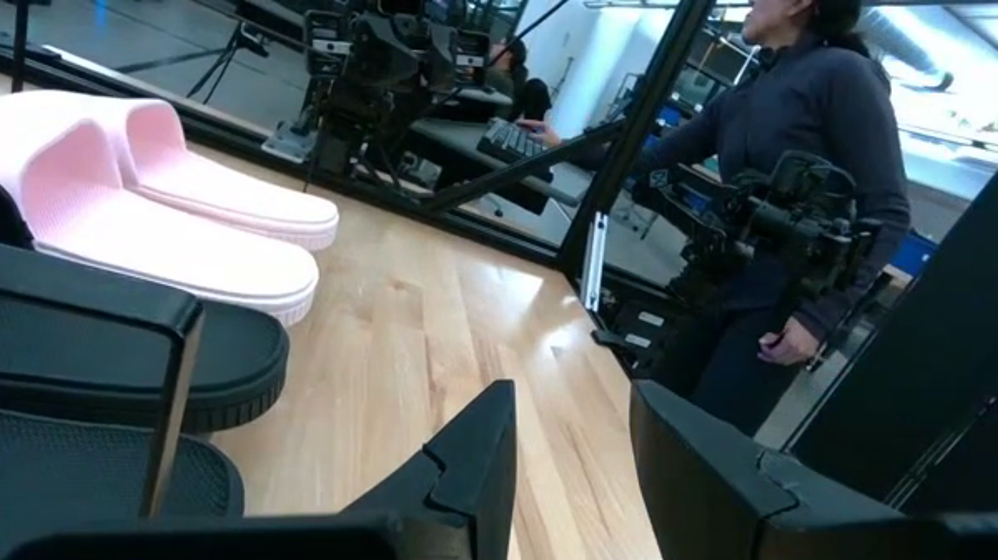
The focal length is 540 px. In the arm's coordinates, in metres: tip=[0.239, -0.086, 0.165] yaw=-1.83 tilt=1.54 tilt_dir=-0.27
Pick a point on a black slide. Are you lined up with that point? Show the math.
Black slide: at (74, 364)
Going straight down, the gripper lands: below the picture
Error right in the picture ≈ -0.143 m
Error up in the picture ≈ 0.077 m
Picture right, in the arm's axes = (cos(yaw), sin(yaw)) = (cos(-1.83), sin(-1.83)) = (-0.256, -0.967)
Picture up, in the arm's axes = (-sin(yaw), cos(yaw)) = (0.967, -0.256)
Move = error right * picture right + error up * picture up = -0.143 * (-0.256, -0.967) + 0.077 * (0.967, -0.256) = (0.111, 0.119) m
Target = tip + move = (0.239, -0.086) + (0.111, 0.119) = (0.350, 0.033) m
Length of the move = sqrt(0.111^2 + 0.119^2) = 0.163 m
Lined up (within 0.02 m)? 0.163 >= 0.02, so no
